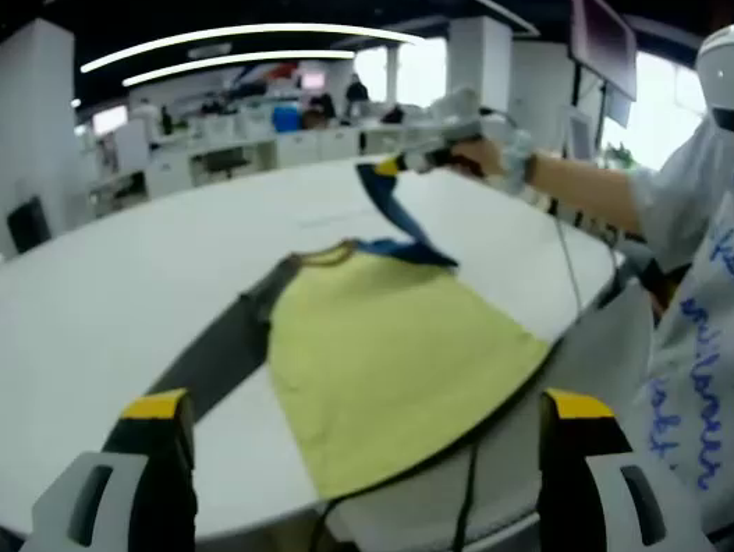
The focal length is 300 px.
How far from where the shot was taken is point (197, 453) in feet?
0.798

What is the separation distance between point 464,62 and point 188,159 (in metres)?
4.137

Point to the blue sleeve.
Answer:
(397, 219)

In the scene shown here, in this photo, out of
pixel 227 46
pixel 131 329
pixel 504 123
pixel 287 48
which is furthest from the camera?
pixel 287 48

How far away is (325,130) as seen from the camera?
7.965ft

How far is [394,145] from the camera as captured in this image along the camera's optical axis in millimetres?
2545

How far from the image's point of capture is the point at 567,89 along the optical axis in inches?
125.15

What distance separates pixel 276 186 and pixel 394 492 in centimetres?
98.4

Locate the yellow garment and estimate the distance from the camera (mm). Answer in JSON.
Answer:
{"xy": [394, 357], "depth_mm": 377}

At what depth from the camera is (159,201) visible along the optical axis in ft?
3.045

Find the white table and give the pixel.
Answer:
(88, 308)

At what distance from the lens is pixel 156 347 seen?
36.3cm

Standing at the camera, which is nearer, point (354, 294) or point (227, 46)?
point (354, 294)

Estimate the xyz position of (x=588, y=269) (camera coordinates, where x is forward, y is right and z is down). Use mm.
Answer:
(565, 531, -13)

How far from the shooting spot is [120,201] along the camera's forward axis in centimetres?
296.8

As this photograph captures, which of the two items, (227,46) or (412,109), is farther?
(227,46)

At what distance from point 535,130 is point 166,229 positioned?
17.413 feet

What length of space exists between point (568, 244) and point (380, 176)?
574 mm

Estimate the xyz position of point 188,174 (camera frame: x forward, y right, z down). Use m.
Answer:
(2.024, -1.473, -0.830)

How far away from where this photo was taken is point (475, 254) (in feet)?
2.003
